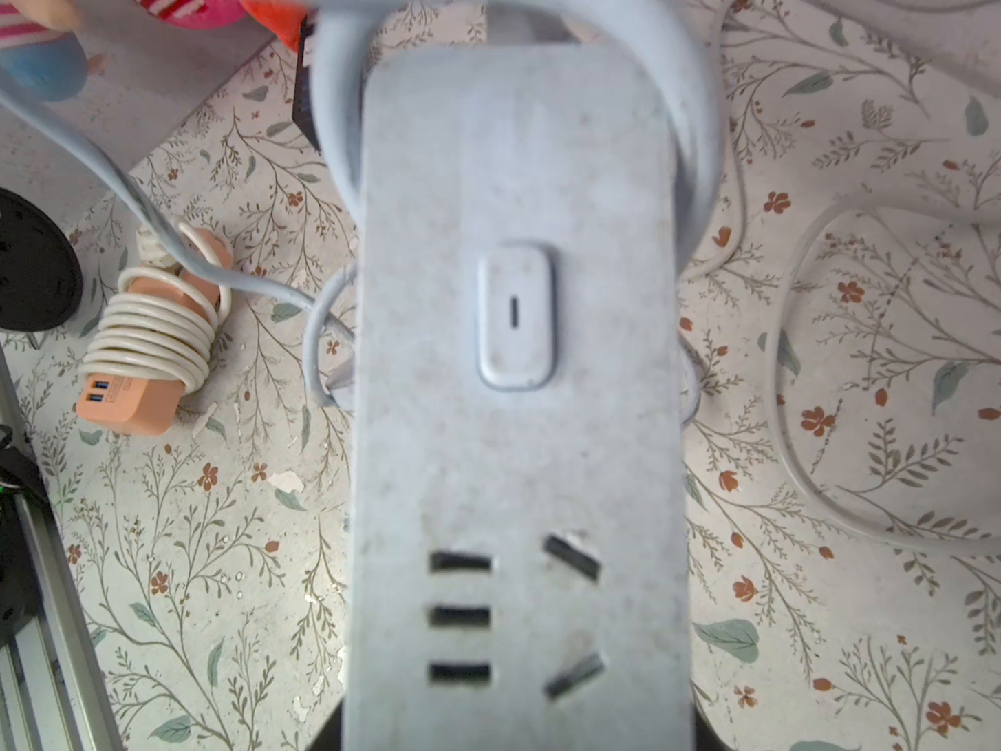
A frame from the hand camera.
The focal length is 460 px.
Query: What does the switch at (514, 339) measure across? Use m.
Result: 0.011 m
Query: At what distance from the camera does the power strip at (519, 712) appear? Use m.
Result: 0.059 m
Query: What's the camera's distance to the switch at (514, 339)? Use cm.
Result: 6.3 cm
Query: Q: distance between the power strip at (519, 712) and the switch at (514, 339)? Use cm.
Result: 4.5 cm
